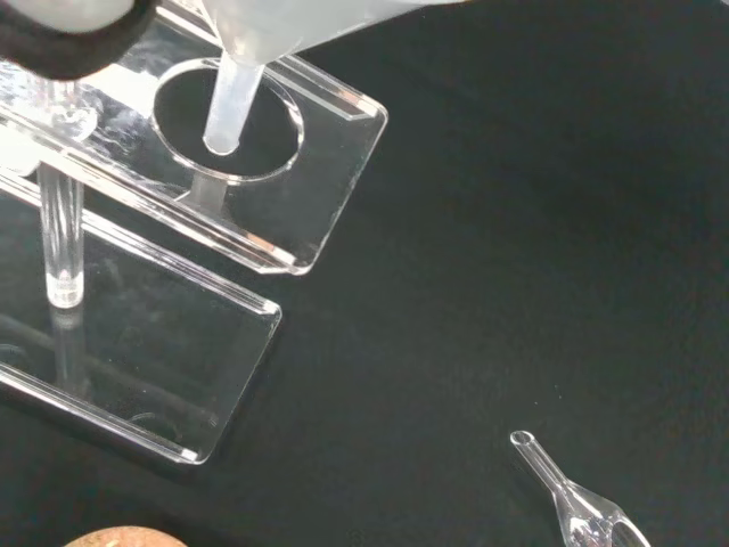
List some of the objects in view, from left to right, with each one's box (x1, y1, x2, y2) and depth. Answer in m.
clear acrylic rack: [0, 3, 387, 275], 0.203 m
clear glass funnel: [510, 431, 650, 547], 0.371 m

